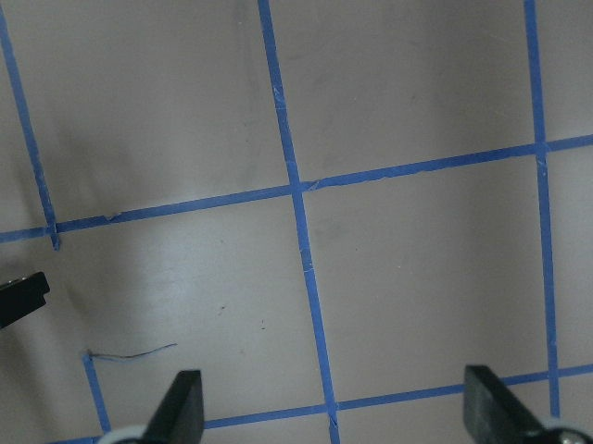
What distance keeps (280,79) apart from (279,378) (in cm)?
30.6

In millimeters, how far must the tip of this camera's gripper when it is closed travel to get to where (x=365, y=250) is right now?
279

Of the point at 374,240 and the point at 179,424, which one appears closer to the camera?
the point at 179,424

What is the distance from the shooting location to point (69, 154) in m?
0.42

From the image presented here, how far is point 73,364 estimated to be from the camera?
45.6 cm

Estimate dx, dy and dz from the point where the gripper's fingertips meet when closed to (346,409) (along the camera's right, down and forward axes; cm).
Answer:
(4.1, 14.5, 30.5)

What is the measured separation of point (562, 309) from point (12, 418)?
1.969 ft

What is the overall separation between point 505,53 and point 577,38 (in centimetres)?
6.8

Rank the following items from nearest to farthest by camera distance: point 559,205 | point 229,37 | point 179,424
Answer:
point 179,424, point 229,37, point 559,205

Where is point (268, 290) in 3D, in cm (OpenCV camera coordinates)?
(-3.1, 7.1, 44.1)

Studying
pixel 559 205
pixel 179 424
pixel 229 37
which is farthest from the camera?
pixel 559 205

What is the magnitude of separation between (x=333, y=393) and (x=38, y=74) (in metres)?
0.43

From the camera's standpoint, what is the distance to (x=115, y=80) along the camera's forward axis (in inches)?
15.88

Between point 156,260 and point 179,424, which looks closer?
point 179,424

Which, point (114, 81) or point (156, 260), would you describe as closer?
point (114, 81)

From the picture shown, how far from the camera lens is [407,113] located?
1.337ft

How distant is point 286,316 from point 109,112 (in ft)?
0.87

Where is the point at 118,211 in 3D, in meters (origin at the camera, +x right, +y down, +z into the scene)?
(-0.178, -0.011, 0.426)

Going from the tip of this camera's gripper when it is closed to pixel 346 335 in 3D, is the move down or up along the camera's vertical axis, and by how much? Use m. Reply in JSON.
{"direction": "down", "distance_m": 0.061}

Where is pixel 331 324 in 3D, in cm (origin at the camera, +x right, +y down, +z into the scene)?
(3.4, 10.6, 44.7)

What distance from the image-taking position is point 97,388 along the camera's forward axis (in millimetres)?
461

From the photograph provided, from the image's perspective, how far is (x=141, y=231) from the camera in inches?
16.92

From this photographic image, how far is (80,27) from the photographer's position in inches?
15.54

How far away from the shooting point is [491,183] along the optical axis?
419 millimetres

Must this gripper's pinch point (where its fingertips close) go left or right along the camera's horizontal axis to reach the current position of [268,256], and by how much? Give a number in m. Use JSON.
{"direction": "left", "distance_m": 0.042}

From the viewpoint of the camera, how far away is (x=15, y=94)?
0.41 metres

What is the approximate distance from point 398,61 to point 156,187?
0.26 meters
